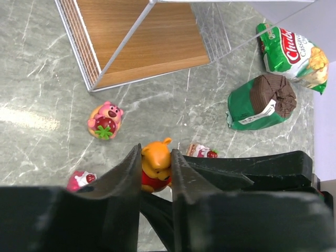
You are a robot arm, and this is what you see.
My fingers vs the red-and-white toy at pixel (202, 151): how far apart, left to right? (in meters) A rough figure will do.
With respect to the gripper tips, the lateral displacement of the red-and-white toy at pixel (202, 151) is 0.07 m to the right.

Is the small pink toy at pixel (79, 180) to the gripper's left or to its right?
The small pink toy at pixel (79, 180) is positioned to the gripper's left.

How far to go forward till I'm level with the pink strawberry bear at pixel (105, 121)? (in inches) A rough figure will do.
The fingertips would come level with the pink strawberry bear at pixel (105, 121) after a forward move of 5 in.

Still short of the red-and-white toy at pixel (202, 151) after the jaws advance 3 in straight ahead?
Yes.

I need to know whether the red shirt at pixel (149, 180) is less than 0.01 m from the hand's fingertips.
No.

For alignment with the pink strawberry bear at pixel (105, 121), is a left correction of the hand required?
Yes.

